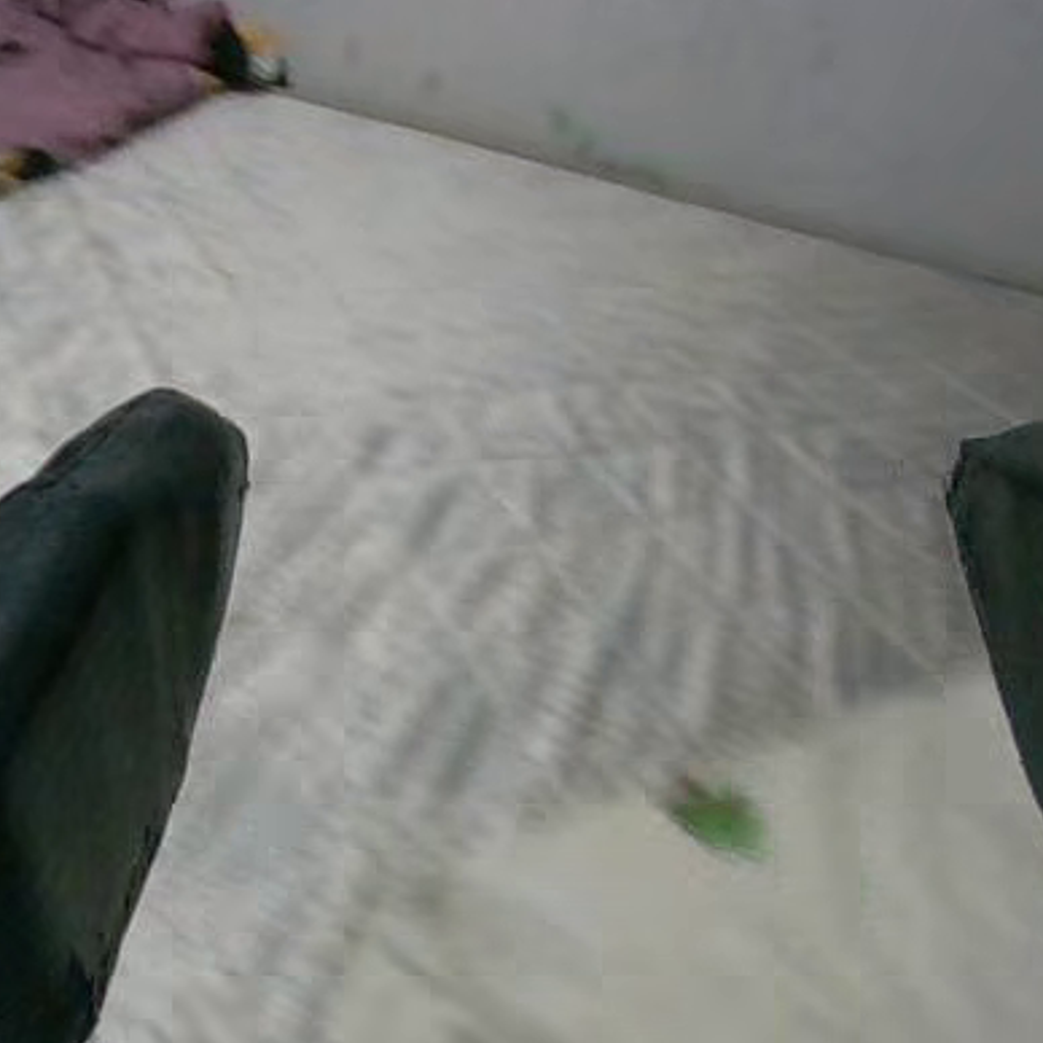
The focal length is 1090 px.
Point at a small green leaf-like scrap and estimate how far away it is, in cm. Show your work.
Pixel: (716, 818)
Edge pixels: (668, 806), (764, 830)
Size in pixels = √((764 - 668)² + (830 - 806)²) = 99 px
Real size ≈ 3.9 cm
Depth = focal length · real size / size in pixels = 1090 · 3.9 / 99 = 42.9 cm
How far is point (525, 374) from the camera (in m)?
0.959
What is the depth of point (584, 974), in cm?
39.1
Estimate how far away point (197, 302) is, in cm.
96.9
